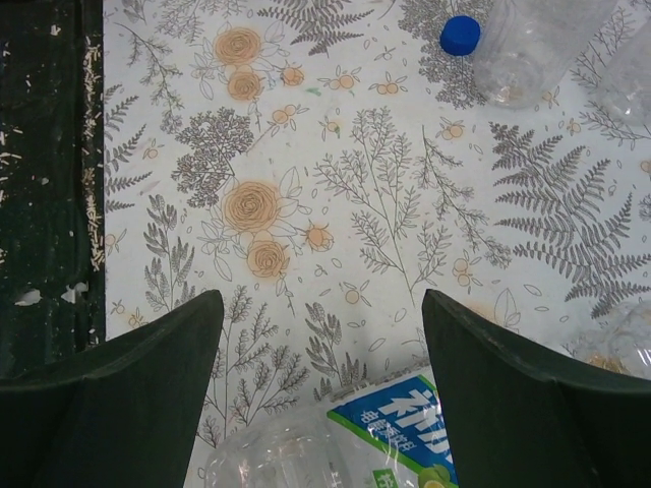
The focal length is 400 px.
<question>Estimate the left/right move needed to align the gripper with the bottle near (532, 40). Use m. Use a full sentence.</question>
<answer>The side-to-side move that centers the gripper on the bottle near (532, 40) is 0.133 metres to the right.</answer>
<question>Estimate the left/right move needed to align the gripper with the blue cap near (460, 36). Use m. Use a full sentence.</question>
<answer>The side-to-side move that centers the gripper on the blue cap near (460, 36) is 0.107 metres to the right.</answer>
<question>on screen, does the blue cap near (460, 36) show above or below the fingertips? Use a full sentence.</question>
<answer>The blue cap near (460, 36) appears above the fingertips in the frame.</answer>
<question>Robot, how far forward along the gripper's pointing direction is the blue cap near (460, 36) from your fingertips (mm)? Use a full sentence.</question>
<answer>Ignoring sideways offset, the blue cap near (460, 36) is ahead of the fingertips along the approach axis by 250 millimetres.</answer>
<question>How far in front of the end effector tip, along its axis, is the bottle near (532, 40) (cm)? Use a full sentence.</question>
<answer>The forward distance from the fingertips along the gripper's axis to the bottle near (532, 40) is 18.5 centimetres.</answer>
